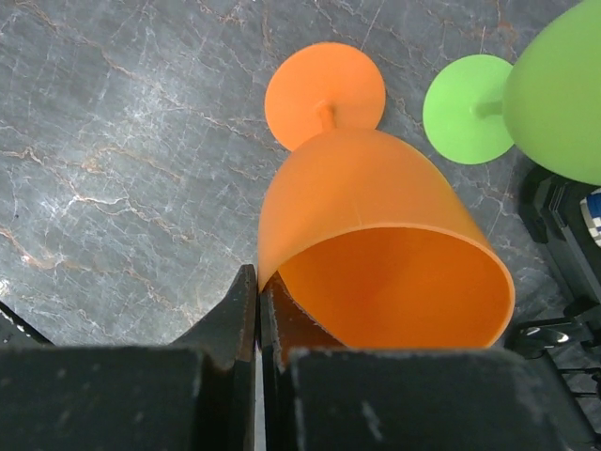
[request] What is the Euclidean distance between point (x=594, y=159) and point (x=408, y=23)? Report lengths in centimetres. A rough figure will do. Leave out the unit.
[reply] 17
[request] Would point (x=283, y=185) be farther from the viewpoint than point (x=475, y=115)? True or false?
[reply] false
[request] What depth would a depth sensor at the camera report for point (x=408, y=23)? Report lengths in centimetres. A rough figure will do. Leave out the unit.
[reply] 28
